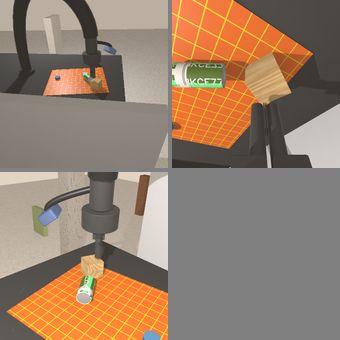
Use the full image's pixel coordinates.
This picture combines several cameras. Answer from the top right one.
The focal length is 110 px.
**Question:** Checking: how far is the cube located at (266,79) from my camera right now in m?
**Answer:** I'd estimate 0.132 m.

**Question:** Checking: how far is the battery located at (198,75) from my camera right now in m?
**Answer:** I'd estimate 0.138 m.

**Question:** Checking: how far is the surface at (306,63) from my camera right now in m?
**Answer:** I'd estimate 0.173 m.

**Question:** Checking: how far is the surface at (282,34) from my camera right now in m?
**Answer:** I'd estimate 0.144 m.

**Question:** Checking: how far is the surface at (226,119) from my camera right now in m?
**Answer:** I'd estimate 0.239 m.

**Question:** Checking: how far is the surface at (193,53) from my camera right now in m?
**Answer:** I'd estimate 0.153 m.

